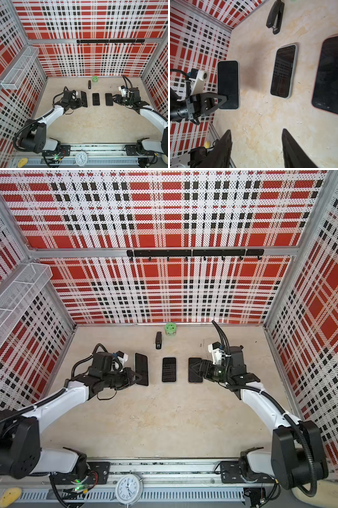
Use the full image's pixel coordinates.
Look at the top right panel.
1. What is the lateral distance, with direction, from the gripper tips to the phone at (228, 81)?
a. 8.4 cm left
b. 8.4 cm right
a. 8.4 cm left
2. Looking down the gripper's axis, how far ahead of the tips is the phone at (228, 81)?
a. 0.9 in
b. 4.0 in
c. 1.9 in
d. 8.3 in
d. 8.3 in
